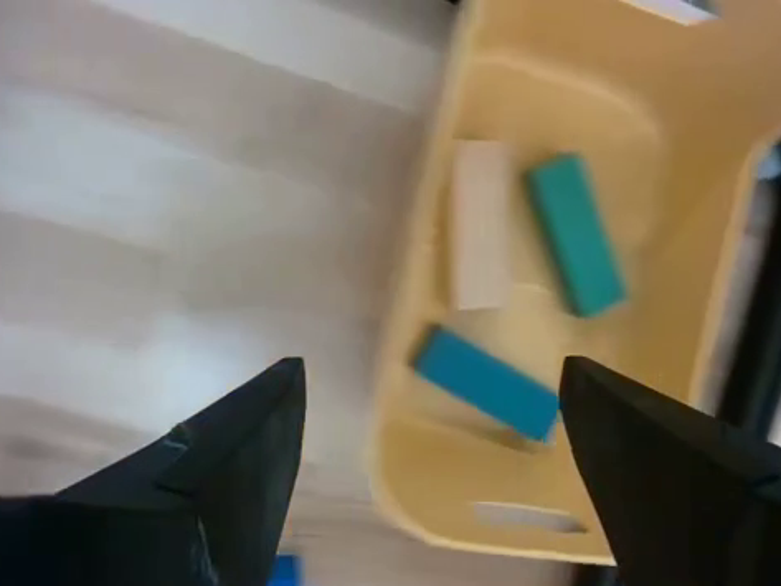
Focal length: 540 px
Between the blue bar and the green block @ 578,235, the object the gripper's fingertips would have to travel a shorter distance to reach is the blue bar.
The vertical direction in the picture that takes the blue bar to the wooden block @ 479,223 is up.
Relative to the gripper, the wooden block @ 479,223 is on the right.
